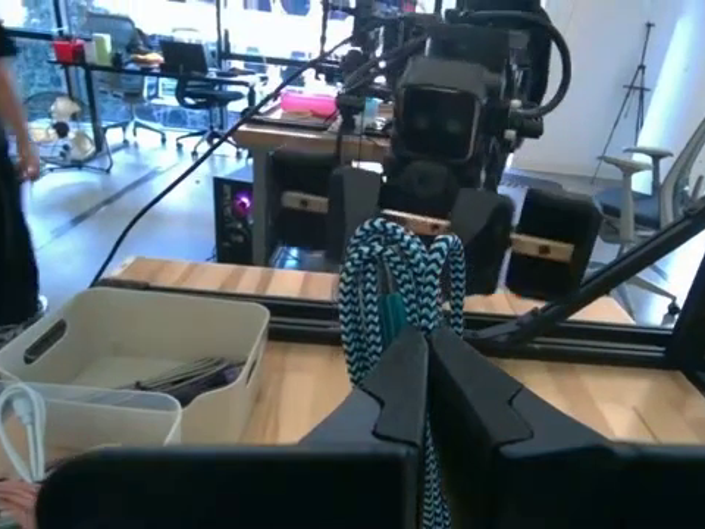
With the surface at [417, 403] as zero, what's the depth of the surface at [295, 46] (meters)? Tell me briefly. The surface at [295, 46] is 3.94 m farther back.
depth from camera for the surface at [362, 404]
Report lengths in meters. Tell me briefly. Around 0.07 m.
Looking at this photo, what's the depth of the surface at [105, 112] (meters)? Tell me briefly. 3.97 m.
